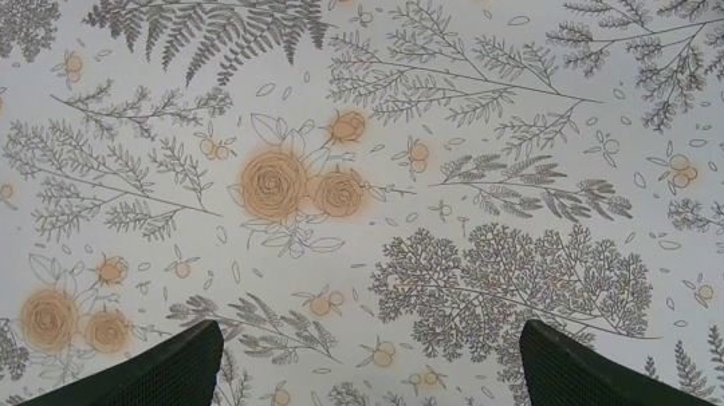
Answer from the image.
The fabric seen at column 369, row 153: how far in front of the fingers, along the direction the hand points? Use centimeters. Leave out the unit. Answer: 16.6
